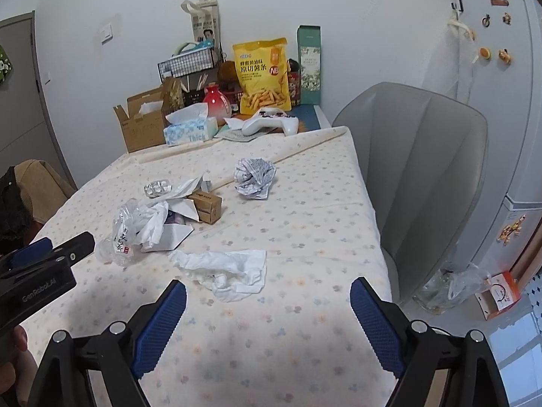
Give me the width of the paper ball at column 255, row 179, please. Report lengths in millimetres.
63 millimetres
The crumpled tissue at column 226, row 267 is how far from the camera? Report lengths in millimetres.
215 millimetres
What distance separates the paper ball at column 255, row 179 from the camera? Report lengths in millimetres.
356 millimetres
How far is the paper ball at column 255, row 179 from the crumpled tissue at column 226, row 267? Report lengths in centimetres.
17.8 centimetres
